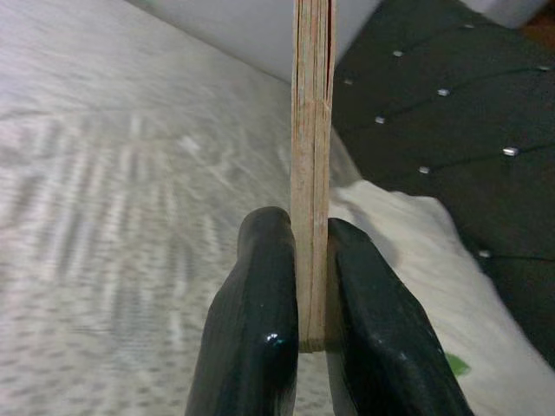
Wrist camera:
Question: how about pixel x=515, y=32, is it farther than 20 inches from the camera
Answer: Yes.

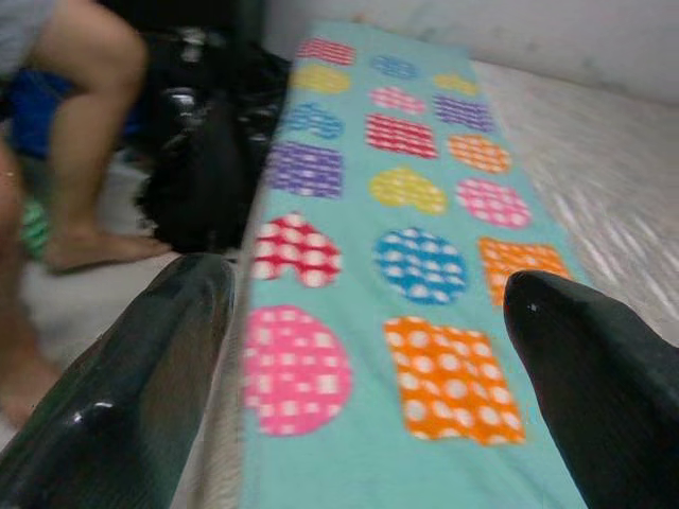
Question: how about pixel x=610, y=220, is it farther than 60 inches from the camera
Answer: No.

